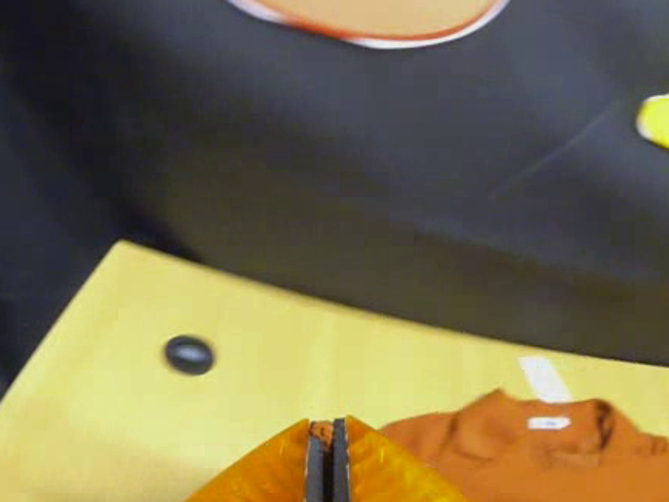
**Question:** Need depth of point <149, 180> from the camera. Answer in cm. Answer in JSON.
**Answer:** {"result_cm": 48.4}

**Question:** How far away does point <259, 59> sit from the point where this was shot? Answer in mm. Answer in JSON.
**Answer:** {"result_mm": 375}

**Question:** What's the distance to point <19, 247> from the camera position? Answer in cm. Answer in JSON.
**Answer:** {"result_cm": 52.1}

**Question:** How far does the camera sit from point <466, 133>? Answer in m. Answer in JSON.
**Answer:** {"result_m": 0.410}

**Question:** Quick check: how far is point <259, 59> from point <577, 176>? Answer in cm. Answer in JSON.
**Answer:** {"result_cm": 31.9}

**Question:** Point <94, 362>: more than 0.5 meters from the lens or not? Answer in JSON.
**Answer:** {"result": false}

